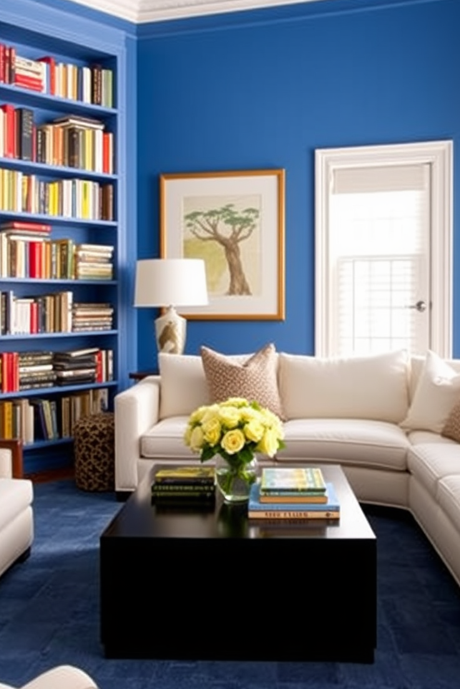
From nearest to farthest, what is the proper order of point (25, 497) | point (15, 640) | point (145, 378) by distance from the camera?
point (15, 640) < point (25, 497) < point (145, 378)

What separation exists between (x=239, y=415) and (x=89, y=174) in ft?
10.3

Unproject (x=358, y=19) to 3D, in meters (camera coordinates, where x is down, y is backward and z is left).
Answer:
(-2.25, -5.19, -0.89)

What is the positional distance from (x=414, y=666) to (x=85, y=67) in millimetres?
4682

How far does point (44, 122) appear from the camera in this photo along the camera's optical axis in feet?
17.6

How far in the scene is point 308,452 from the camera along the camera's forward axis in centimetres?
416

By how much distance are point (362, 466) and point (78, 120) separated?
3.07 metres

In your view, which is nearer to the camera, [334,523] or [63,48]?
[334,523]

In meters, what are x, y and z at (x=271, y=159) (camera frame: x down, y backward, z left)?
(-1.34, -5.45, -0.30)

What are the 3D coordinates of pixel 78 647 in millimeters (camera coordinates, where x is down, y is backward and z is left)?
(1038, -2586, 517)

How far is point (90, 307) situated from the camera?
5.40 m

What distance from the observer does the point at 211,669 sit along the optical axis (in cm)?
244

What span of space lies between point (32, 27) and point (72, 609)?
3708 millimetres

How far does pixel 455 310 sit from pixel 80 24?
3233 millimetres

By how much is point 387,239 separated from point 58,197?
2.31 metres

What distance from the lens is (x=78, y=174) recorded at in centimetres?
538

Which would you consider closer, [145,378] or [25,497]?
[25,497]

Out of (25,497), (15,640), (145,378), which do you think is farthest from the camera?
(145,378)

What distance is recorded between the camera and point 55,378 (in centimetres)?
519

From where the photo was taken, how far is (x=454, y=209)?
5.06 m

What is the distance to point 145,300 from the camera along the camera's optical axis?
507 centimetres

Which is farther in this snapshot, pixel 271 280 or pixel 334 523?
pixel 271 280

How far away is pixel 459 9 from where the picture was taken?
4.95m
